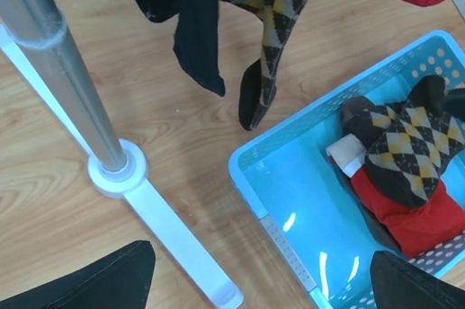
How far should I advance the hand so its fingertips are level with the basket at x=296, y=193 (mm)?
Looks like 215 millimeters.

How far forward along the approach axis does the red sock at x=423, y=226 sit relative to the gripper's fingertips (mm)?
That'd be 164 millimeters.

Find the left/right offset of the basket relative to the tips of the gripper. [mm]
Looks like 39 millimeters to the right.

I need to center on the red sock at x=423, y=226. Shift left or right?
For the red sock at x=423, y=226, it's right.

